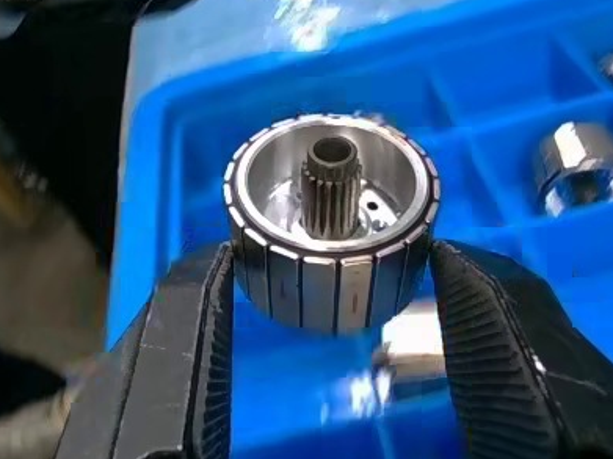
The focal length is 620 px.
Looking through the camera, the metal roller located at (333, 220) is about 4.0 inches away.
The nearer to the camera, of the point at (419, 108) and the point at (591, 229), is the point at (591, 229).
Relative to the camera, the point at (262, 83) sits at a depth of 9.6 inches.
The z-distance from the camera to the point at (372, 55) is 9.6 inches.
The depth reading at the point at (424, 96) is 10.1 inches.
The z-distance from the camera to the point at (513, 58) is 9.9 inches.
